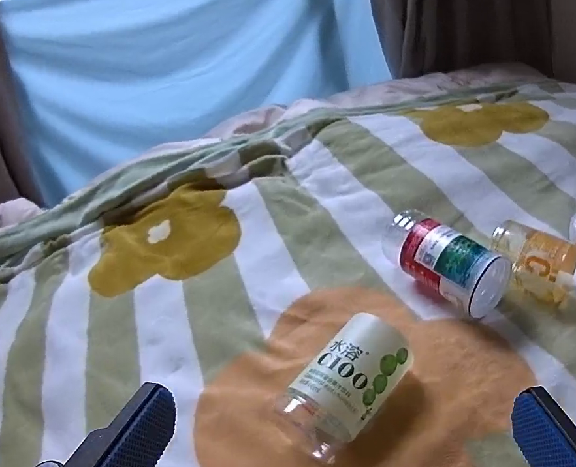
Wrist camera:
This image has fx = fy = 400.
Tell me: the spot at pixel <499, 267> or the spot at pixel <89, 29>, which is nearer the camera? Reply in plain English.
The spot at pixel <499, 267> is in front.
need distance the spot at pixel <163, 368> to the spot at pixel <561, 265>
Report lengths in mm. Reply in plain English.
It's about 408 mm.
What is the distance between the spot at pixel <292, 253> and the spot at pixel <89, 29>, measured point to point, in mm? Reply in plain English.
Straight line: 931 mm.
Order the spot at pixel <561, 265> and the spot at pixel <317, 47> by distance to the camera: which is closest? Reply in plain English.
Should be the spot at pixel <561, 265>.
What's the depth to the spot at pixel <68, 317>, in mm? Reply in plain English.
Depth: 498 mm.
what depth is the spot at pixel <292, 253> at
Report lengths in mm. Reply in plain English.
Looks like 491 mm.
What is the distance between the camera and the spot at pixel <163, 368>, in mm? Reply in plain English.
Roughly 397 mm from the viewpoint.
